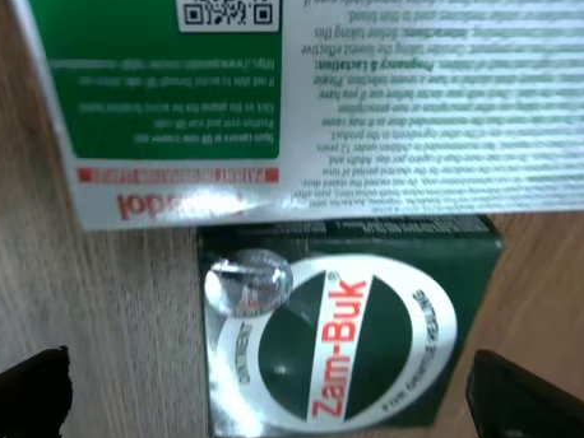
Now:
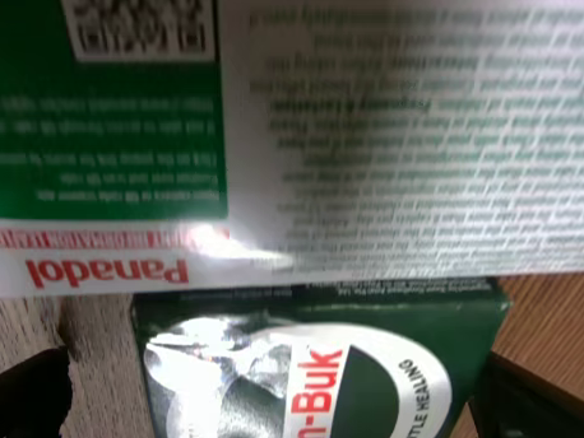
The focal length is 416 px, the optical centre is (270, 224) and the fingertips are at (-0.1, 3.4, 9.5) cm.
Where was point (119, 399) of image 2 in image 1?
[160, 350]
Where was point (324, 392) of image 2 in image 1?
[349, 322]
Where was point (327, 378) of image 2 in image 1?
[352, 308]
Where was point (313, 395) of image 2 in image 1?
[340, 324]
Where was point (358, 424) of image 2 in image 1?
[377, 354]
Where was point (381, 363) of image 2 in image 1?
[398, 294]
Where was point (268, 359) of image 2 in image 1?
[305, 289]
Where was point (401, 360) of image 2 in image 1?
[414, 291]
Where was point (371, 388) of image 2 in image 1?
[389, 319]
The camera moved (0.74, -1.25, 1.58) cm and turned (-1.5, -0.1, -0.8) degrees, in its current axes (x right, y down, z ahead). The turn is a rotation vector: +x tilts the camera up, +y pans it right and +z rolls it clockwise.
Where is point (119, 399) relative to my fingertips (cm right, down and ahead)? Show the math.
In image 1: (160, 350)
Lens distortion: small
Corrected for the turn = (160, 350) rotated by (1.5, 0.1, 0.8) degrees = (160, 337)
Disparity in y = 337 - 399 = -62 px
Pixels from centre = 337 - 224 = 113 px
Depth = (focal length × move down - pixels from centre × move ahead) / disparity = (416 × (-1.25) - 113 × 1.58) / (-62) = (-520 - 178.54) / (-62) = -698.54 / (-62) = 11.3 cm
Right of the camera = (x - centre x) × depth / focal length = (119 - 270) × 11.3 / 416 = -4.1 cm
Down from the camera = (y - centre y) × depth / focal length = (399 - 224) × 11.3 / 416 = 4.8 cm
Offset = (right, down, depth) - fingertips = (-4.1, 4.8, 11.3) - (-0.1, 3.4, 9.5) = (-4.0, 1.4, 1.8) cm
Would the fingertips close on that exact spot? no
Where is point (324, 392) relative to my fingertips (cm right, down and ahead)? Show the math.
In image 1: (349, 322)
Lens distortion: small
Corrected for the turn = (349, 322) rotated by (1.5, 0.1, 0.8) degrees = (348, 312)
Disparity in y = 312 - 392 = -80 px
Pixels from centre = 312 - 224 = 88 px
Depth = (focal length × move down - pixels from centre × move ahead) / disparity = (416 × (-1.25) - 88 × 1.58) / (-80) = (-520 - 139.04) / (-80) = -659.04 / (-80) = 8.2 cm
Right of the camera = (x - centre x) × depth / focal length = (324 - 270) × 8.2 / 416 = 1.1 cm
Down from the camera = (y - centre y) × depth / focal length = (392 - 224) × 8.2 / 416 = 3.3 cm
Offset = (right, down, depth) - fingertips = (1.1, 3.3, 8.2) - (-0.1, 3.4, 9.5) = (1.2, -0.1, -1.3) cm
Would the fingertips close on that exact spot? yes
